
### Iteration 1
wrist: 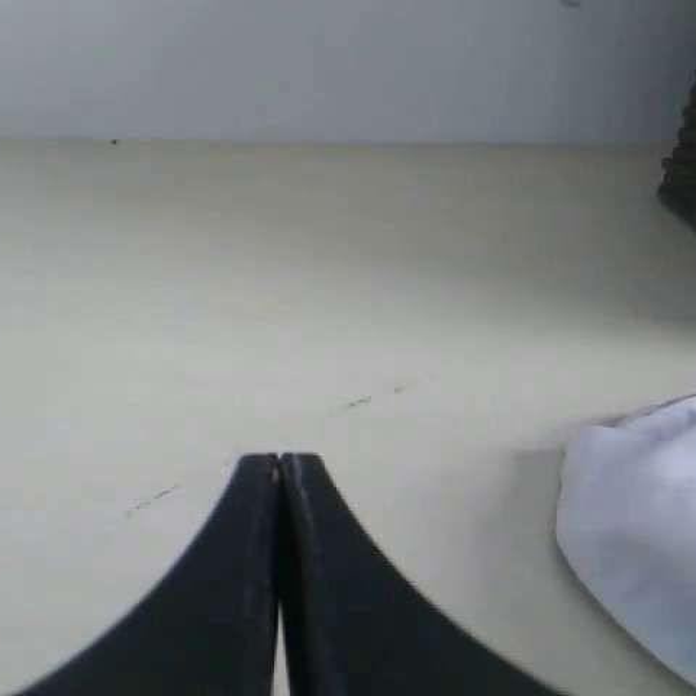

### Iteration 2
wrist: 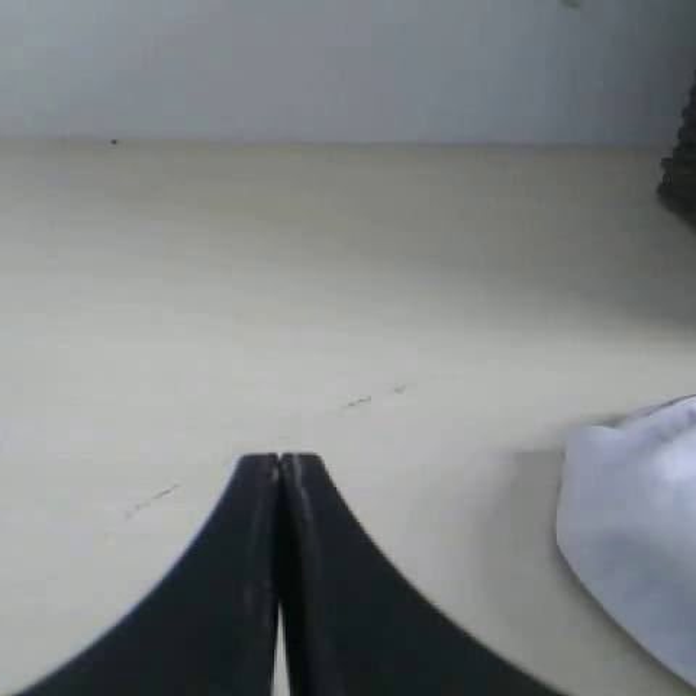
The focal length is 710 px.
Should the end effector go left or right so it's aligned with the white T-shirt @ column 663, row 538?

right

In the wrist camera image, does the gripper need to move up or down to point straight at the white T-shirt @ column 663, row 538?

down

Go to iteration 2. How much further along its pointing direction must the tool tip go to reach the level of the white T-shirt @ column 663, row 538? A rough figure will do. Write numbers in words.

fifteen centimetres

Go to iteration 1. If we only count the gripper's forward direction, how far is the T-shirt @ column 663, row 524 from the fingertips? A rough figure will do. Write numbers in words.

fifteen centimetres

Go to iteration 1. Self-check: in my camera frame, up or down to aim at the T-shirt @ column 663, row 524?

down

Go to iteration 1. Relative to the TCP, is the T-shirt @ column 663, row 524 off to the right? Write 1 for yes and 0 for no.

1

